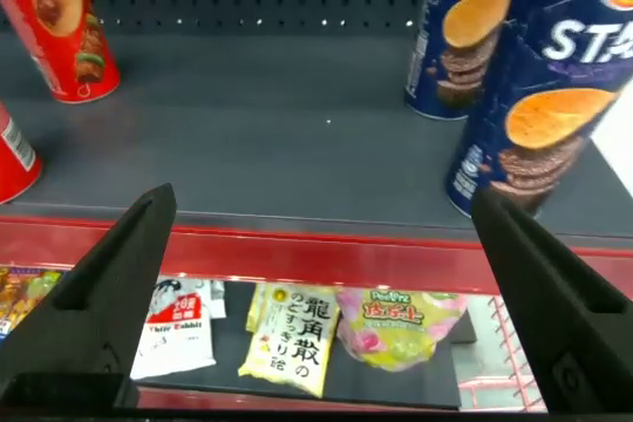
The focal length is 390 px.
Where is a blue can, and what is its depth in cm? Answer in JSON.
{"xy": [576, 47], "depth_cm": 17.1}
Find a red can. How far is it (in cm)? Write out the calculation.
Pixel: (56, 24)
Edge pixels: (33, 58), (98, 23)
Size in the image = √((98 − 33)² + (58 − 23)²) = 74 px
Physical size ≈ 6.5 cm
Distance from the camera = focal length × physical size ÷ size in the image = 390 × 6.5 ÷ 74 = 34.3 cm
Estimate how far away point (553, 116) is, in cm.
19.7
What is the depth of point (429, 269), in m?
0.267
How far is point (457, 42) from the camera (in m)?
0.294
